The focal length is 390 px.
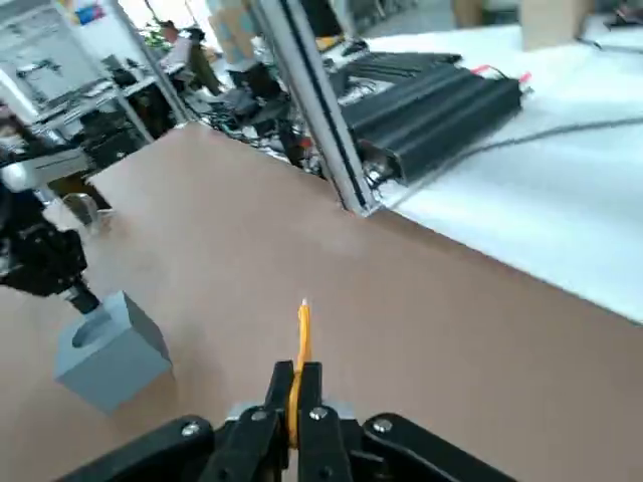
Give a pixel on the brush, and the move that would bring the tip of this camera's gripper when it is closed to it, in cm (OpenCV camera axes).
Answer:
(302,342), offset (0.0, -0.9, 2.1)

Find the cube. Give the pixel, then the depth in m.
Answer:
(112, 351), 0.423 m

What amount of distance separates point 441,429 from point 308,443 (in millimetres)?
247

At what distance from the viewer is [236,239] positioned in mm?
652

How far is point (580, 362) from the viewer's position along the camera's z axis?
0.300 meters

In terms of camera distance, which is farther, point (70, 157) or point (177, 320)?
point (177, 320)

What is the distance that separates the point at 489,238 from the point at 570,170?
150 mm

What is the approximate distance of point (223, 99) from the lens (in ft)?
4.309

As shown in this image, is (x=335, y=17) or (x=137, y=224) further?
(x=335, y=17)

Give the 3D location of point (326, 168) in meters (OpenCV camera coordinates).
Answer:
(0.004, -0.104, 0.543)

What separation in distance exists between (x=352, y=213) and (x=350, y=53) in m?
1.014

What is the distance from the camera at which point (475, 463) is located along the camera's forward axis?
0.087m

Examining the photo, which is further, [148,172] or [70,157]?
[148,172]

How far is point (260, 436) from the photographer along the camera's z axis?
9.9 cm

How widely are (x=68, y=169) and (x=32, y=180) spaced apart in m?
0.062

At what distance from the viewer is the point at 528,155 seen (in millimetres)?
535

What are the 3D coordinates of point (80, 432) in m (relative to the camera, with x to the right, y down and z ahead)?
(-0.279, 0.219, 0.445)

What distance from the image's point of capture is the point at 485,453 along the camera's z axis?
0.276m

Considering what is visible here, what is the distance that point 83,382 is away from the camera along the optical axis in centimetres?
41.8
